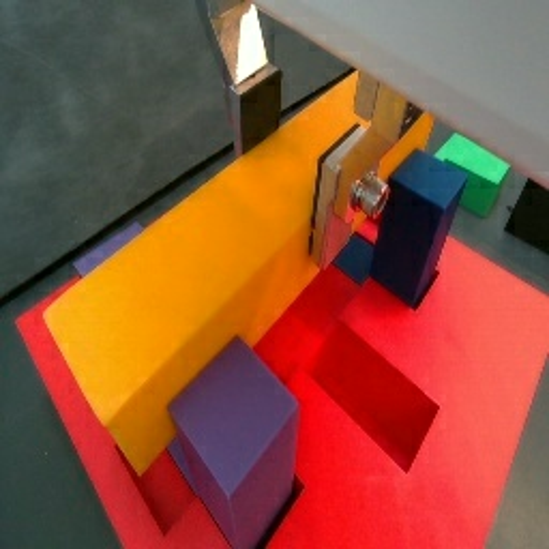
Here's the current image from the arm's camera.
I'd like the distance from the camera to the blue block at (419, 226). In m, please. Somewhere near 0.172 m.
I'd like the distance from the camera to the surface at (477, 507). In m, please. Somewhere near 0.140 m.
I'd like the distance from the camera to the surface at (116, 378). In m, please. Somewhere near 0.091 m.
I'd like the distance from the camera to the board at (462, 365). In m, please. Somewhere near 0.177 m.
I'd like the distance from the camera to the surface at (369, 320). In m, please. Somewhere near 0.193 m.
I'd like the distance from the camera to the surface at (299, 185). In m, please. Somewhere near 0.130 m.
